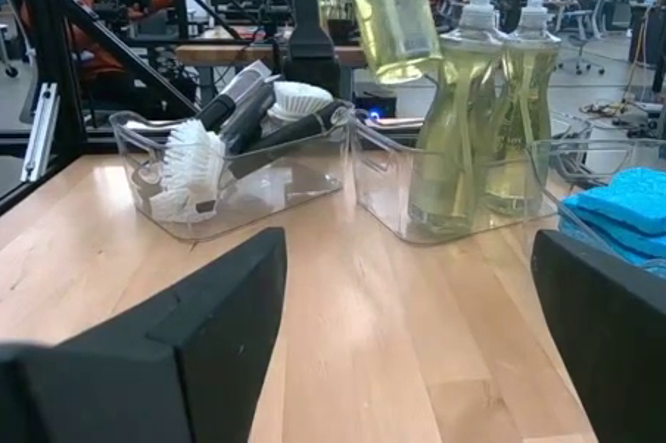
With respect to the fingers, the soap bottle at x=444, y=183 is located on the right.
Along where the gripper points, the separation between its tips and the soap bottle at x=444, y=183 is 14.3 inches.
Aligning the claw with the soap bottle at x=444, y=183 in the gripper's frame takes 2.8 inches to the right and 4.7 inches down.
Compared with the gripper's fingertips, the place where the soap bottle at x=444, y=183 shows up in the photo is higher.
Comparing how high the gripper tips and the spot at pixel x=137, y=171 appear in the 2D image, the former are lower.
